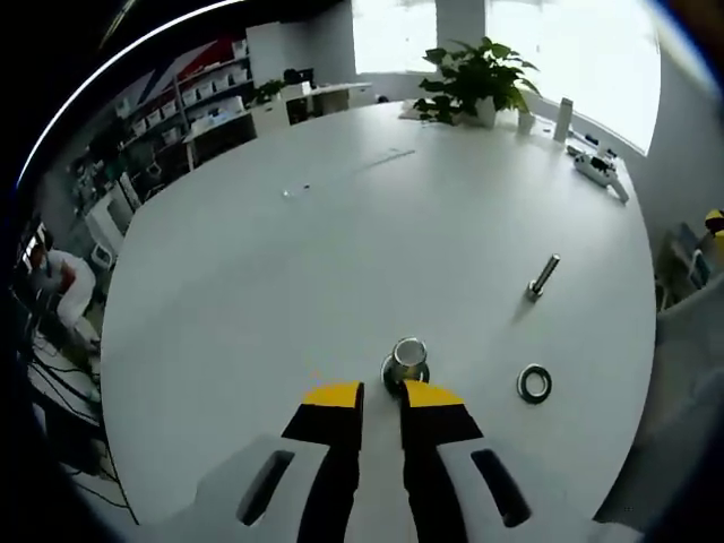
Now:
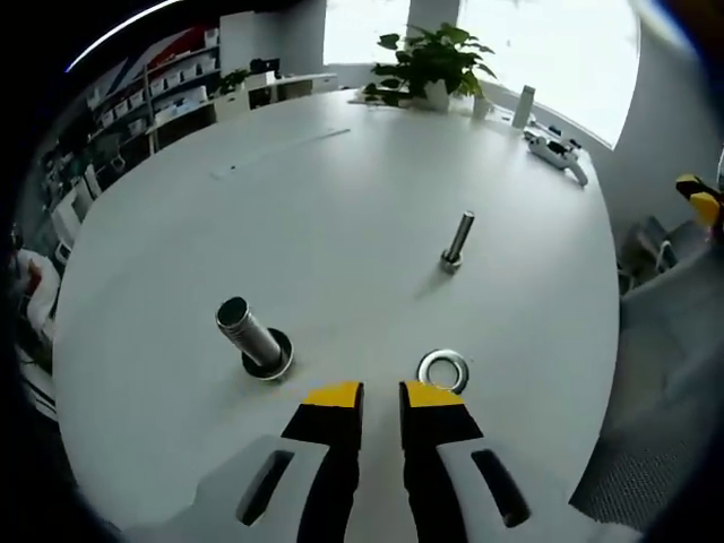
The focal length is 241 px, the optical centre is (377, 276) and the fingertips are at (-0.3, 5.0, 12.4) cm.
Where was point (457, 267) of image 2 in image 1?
[539, 296]
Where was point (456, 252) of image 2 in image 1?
[540, 284]
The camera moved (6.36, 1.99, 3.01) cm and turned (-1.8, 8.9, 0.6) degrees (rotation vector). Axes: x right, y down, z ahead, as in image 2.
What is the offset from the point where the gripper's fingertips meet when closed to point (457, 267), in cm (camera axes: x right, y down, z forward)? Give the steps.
Same point in image 1: (539, 296)
Lens distortion: too large to triangulate
Depth by eye ~ 20.0 cm
Right of the camera ~ 6.9 cm
Down from the camera ~ -0.8 cm
From the fingertips = (right, down, depth) - fingertips = (6.9, -0.8, 20.0) - (-0.3, 5.0, 12.4) = (7.2, -5.8, 7.6) cm
Is that point where the fingertips would close? no
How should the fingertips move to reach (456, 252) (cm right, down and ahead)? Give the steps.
Same point in image 1: (540, 284)
Lens distortion: too large to triangulate
Depth by eye ~ 19.0 cm
Right of the camera ~ 6.5 cm
Down from the camera ~ -2.0 cm
From the fingertips = (right, down, depth) - fingertips = (6.5, -2.0, 19.0) - (-0.3, 5.0, 12.4) = (6.8, -7.0, 6.6) cm
Is that point where the fingertips would close? no
